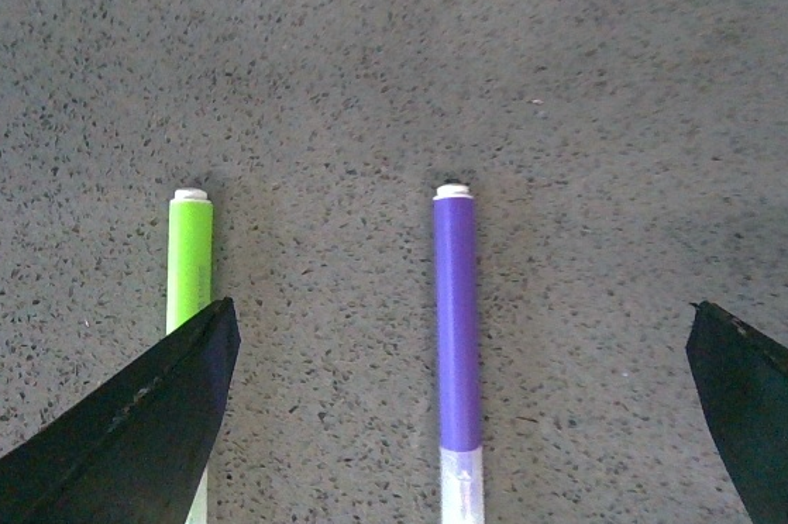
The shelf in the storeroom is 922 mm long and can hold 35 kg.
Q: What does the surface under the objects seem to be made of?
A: It seems to be made of speckled stone or concrete.
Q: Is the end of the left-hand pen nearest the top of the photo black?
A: No, it's white.
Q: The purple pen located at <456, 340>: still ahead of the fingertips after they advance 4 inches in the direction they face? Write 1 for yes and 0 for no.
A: 0
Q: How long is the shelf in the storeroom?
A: 922 mm
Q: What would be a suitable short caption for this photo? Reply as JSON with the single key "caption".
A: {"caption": "Two marker pens on a speckled grey surface between dark gripper fingers"}
